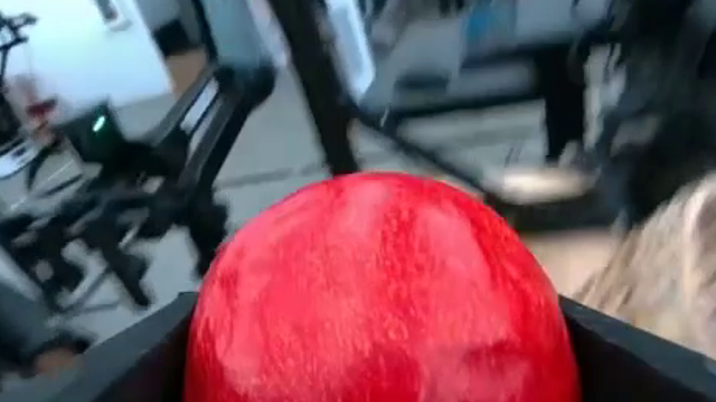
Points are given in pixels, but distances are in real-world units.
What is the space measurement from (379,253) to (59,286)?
0.57m

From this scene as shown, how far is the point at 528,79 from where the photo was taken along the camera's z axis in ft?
3.01

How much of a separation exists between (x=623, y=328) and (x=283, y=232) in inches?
2.41

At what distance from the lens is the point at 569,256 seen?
0.60m

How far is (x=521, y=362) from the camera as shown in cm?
7.6

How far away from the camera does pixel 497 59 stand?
39.35 inches

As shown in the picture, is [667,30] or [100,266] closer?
[667,30]

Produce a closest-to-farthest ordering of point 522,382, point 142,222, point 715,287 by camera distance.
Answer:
1. point 522,382
2. point 715,287
3. point 142,222

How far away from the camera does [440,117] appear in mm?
977

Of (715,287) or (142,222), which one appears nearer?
(715,287)

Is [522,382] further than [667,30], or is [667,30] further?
[667,30]

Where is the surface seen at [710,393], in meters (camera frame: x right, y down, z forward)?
(0.045, 0.025, 0.066)

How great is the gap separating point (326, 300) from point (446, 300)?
0.72 inches

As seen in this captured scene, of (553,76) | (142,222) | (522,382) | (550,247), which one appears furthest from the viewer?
(553,76)

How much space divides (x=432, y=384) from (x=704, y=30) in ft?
1.35

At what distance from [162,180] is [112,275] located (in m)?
0.17

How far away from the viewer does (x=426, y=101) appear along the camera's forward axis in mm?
976

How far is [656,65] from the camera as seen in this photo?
0.43 metres

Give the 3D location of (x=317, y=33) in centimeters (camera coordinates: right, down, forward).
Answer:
(-4.4, -18.0, 55.0)

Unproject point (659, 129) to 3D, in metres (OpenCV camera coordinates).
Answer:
(0.225, -0.053, 0.389)

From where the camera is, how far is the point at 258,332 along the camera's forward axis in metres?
0.08

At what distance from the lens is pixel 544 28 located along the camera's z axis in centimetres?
93.7
